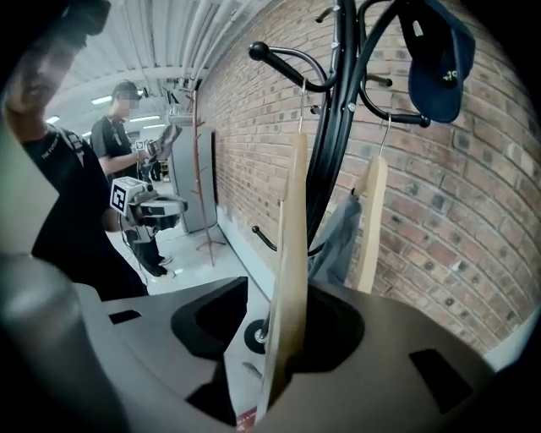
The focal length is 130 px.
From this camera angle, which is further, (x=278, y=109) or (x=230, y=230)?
(x=230, y=230)

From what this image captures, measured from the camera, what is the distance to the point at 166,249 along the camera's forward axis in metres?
1.418

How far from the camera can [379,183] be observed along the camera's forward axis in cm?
12.2

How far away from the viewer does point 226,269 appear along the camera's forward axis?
1.314 meters

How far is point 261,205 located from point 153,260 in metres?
1.329

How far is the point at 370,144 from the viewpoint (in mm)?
311

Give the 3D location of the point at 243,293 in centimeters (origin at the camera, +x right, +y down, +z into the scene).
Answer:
(-2.1, 6.3, 9.0)

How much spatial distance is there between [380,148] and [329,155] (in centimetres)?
30.4

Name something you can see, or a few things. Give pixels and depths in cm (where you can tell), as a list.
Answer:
- wooden hanger (292, 254)
- coat rack (338, 127): 14.5 cm

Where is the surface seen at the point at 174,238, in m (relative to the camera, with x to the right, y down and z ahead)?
(-1.411, 0.364, 1.631)

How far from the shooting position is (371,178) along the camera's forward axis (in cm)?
14.1

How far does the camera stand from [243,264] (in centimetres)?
139.8

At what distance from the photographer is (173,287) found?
3.284 ft

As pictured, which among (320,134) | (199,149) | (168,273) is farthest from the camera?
(199,149)

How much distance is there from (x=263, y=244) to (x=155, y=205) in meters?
0.882

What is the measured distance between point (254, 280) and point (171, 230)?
5.319 ft

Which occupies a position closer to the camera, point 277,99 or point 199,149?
point 277,99

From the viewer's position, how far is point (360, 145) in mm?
337
